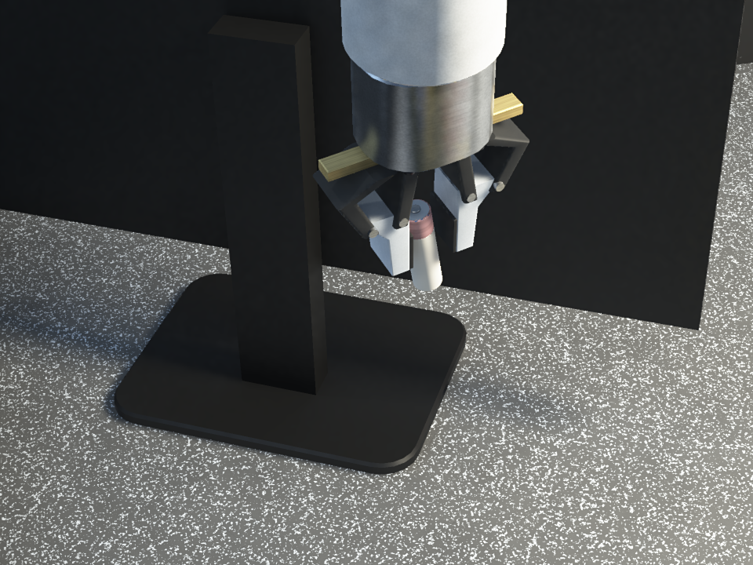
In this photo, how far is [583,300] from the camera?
0.942 metres

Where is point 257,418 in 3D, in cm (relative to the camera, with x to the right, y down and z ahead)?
(-8.1, 9.2, 101.0)

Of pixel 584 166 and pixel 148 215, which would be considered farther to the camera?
pixel 148 215

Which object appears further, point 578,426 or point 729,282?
point 729,282

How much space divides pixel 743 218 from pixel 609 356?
0.214 metres

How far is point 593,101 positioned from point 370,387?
0.922 ft

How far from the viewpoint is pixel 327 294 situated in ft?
3.670

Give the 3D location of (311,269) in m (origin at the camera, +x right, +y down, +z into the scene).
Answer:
(-0.043, -0.008, 0.968)

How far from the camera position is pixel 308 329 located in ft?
3.260

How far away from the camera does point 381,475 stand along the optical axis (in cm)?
97.7

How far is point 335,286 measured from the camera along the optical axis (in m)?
1.144

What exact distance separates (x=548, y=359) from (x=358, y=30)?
20.60 inches

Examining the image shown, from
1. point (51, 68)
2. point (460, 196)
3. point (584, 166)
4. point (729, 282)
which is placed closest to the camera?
point (460, 196)

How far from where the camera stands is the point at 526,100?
2.854ft

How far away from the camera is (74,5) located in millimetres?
930

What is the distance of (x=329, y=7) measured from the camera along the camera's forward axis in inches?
34.42

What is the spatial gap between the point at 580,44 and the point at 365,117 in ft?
0.837

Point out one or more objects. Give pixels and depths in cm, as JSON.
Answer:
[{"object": "monitor", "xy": [249, 149], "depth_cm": 92.0}]
